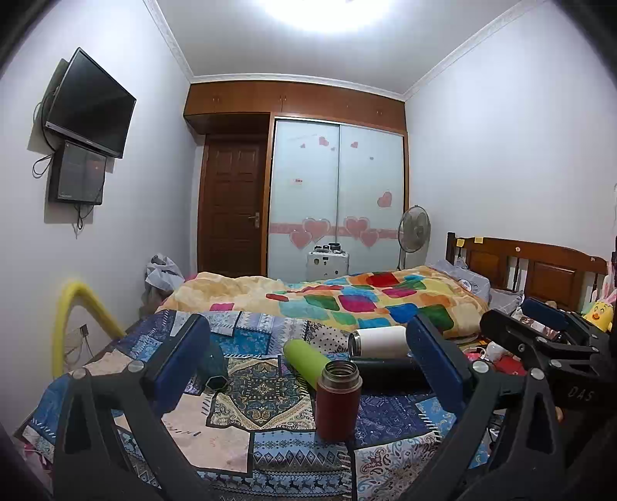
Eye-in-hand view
Does the photo show a dark teal cup? (Y/N)
Y.
Do you have the patchwork cloth in sight? (Y/N)
Y.
How far would I have to move to get from the dark red cup at pixel column 338, row 400 to point column 287, row 100 in a straight line? No need to be exact.
2609 millimeters.
Give me the range from the camera to point column 335, row 100. No need to be exact.
2223 millimeters.
For this photo, is point column 489, row 173 or the green cup at pixel column 305, row 361 closer to the camera?
The green cup at pixel column 305, row 361.
